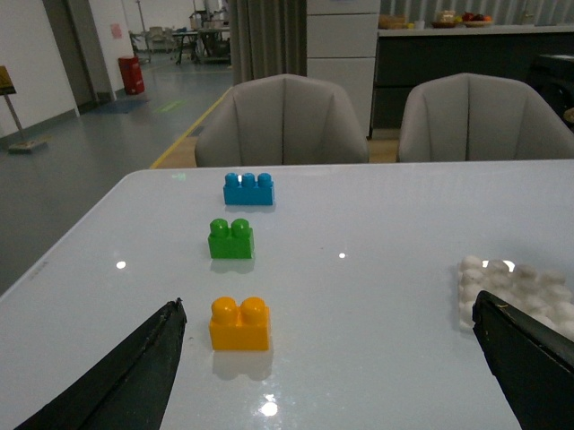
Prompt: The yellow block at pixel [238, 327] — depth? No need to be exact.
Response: 38 centimetres

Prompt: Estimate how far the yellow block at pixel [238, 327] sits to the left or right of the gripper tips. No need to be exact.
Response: left by 6 centimetres

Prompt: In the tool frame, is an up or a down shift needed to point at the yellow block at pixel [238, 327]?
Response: down

